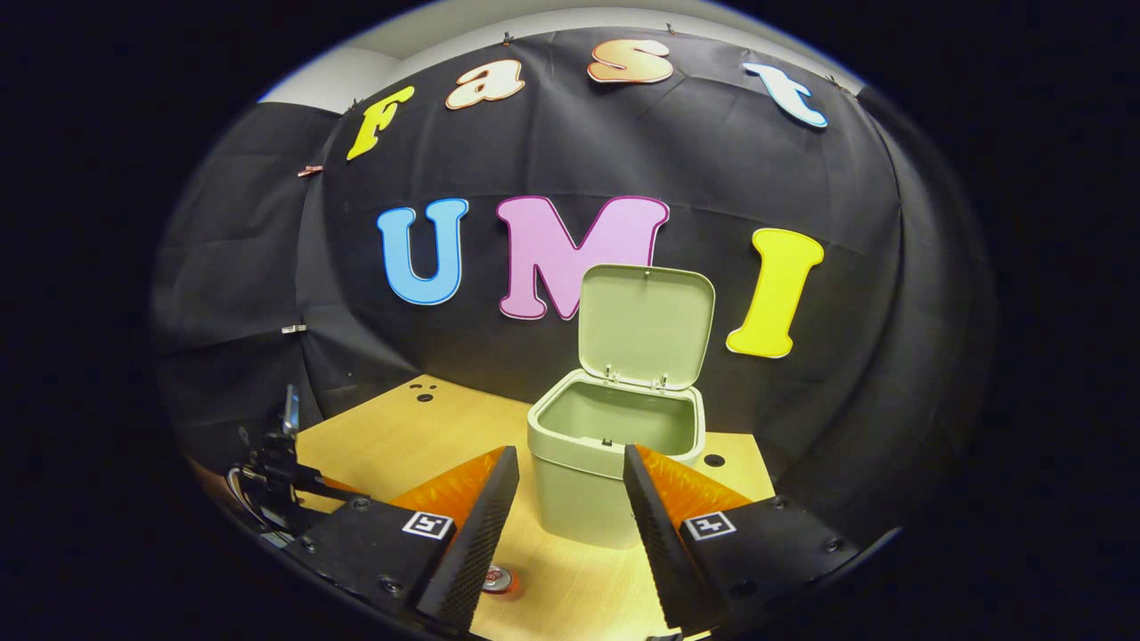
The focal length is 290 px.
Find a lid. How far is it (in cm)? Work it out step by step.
Location: (647, 304)
Endpoints: (579, 318), (709, 333)
Apparent span = √((709 - 579)² + (333 - 318)²) = 131 px
True span ≈ 19.6 cm
Depth = focal length · true span / apparent span = 290 · 19.6 / 131 = 43.4 cm
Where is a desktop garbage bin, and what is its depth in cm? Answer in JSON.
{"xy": [623, 401], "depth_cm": 45.0}
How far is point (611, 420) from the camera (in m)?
0.48
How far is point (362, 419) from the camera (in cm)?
58.3
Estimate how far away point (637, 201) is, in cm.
48.2
